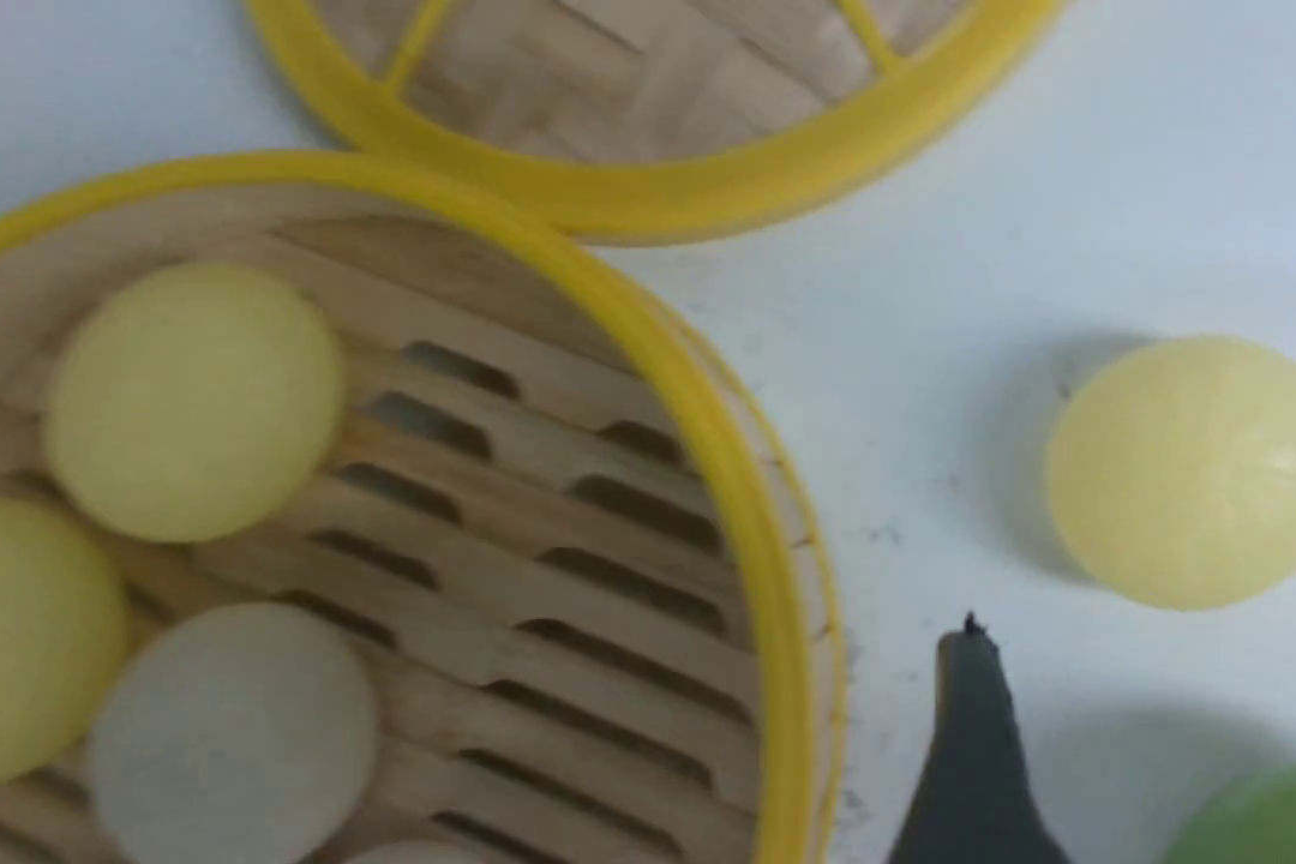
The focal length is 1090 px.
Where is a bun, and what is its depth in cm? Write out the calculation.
Position in the image: (1197, 472)
Opposite edges: (1174, 340), (1218, 607)
Span in pixels = √((1218 − 1174)² + (607 − 340)²) = 271 px
Real span ≈ 5.1 cm
Depth = focal length × real span / span in pixels = 1090 × 5.1 / 271 = 20.5 cm
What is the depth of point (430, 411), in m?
0.23
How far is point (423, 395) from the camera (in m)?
0.23
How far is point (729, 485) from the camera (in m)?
0.18
